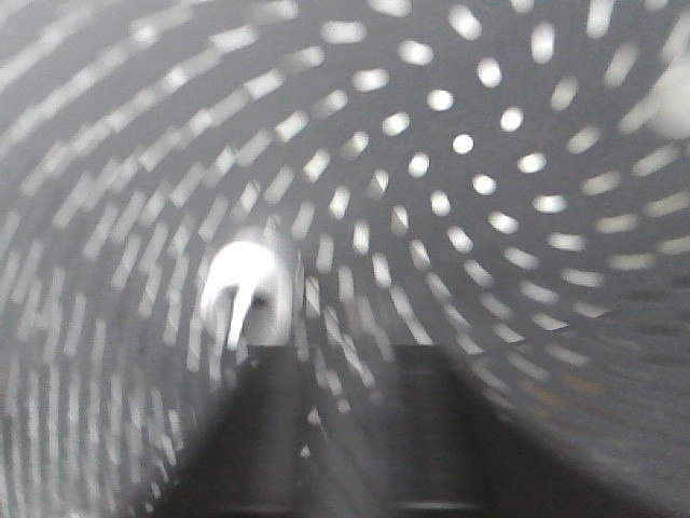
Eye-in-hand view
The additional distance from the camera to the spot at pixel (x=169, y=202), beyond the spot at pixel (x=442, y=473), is 10.3 centimetres.
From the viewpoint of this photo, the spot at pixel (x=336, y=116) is 16.1 centimetres away.
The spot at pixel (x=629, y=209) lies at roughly 15.1 centimetres from the camera.
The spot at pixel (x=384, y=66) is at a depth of 15.3 centimetres.
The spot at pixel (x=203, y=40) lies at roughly 16.2 centimetres from the camera.
